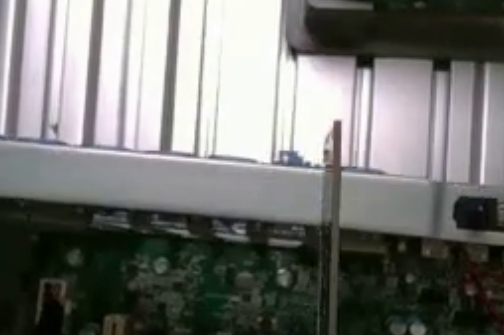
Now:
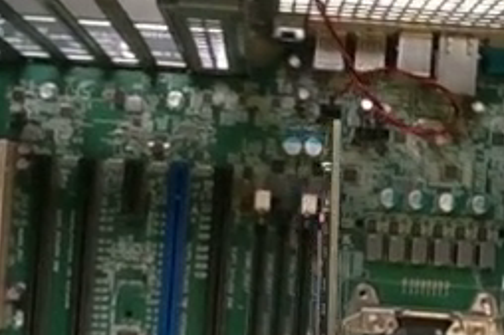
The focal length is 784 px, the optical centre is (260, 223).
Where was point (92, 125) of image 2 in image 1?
[203, 300]
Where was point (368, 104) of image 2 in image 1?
[471, 289]
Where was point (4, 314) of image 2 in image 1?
out of view
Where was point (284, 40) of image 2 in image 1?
hidden
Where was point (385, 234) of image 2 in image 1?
out of view
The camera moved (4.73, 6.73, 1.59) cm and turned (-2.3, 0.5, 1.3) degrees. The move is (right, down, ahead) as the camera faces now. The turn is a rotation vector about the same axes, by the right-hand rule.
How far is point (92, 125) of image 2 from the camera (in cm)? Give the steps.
In image 1: (203, 300)
Lens distortion: small
Corrected for the turn = (203, 300) rotated by (2.3, -0.5, -1.3) degrees = (198, 270)
Shift in y = 270 - 125 = 145 px
Pixels from centre = 270 - 223 = 47 px
Depth = (focal length · move down - pixels from centre · move ahead) / shift = (784 · 6.73 - 47 · 1.59) / 145 = (5276.32 - 74.73) / 145 = 5201.59 / 145 = 35.9 cm
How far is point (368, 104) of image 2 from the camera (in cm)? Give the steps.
In image 1: (471, 289)
Lens distortion: small
Corrected for the turn = (471, 289) rotated by (2.3, -0.5, -1.3) degrees = (464, 253)
Shift in y = 253 - 104 = 149 px
Pixels from centre = 253 - 223 = 30 px
Depth = (focal length · move down - pixels from centre · move ahead) / shift = (784 · 6.73 - 30 · 1.59) / 149 = (5276.32 - 47.7) / 149 = 5228.62 / 149 = 35.1 cm
